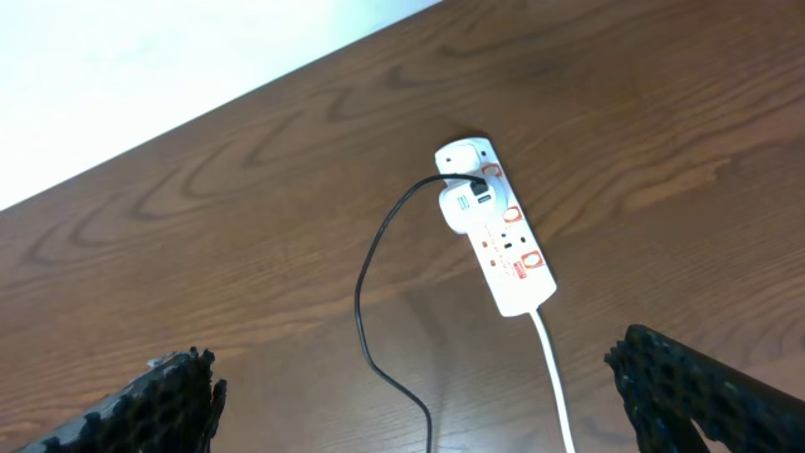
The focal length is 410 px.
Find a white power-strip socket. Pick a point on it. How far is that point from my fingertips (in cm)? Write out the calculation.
Where the fingertips would meet: pixel (397, 374), depth ≈ 9.5 cm
White power-strip socket: pixel (521, 282), depth ≈ 43.8 cm
Forward = object depth - fingertip depth = 43.8 - 9.5 = 34.3 cm
Right of the fingertips ≈ 13.2 cm
Down from the fingertips ≈ 2.7 cm
Distance = √(forward² + right² + down²) = √(34.3² + 13.2² + 2.7²) = 36.9 cm
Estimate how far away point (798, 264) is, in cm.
40.8
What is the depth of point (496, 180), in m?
0.43
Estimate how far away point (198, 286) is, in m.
0.56
